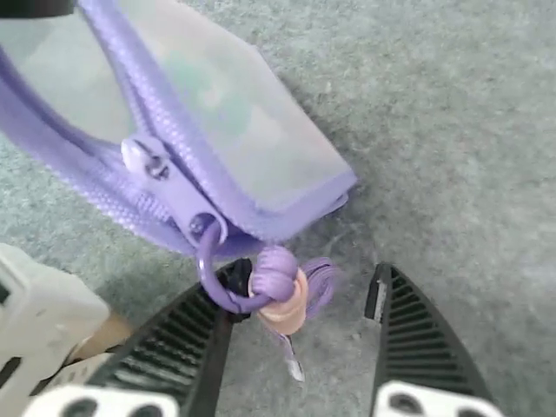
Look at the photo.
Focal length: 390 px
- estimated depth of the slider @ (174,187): 0.10 meters
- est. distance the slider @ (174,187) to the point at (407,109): 0.22 meters
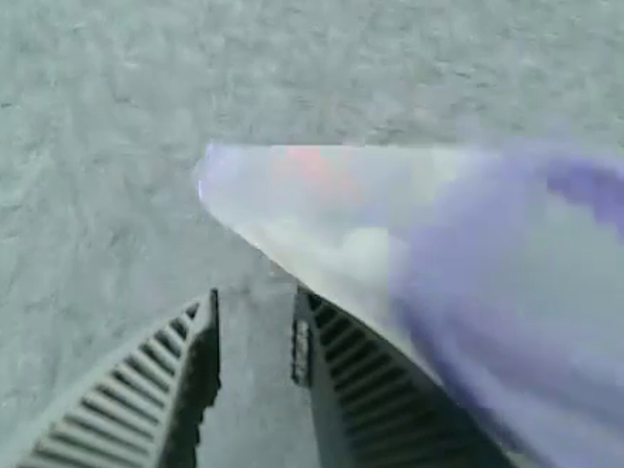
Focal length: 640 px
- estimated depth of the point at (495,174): 0.32 meters
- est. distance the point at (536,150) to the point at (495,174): 0.04 meters
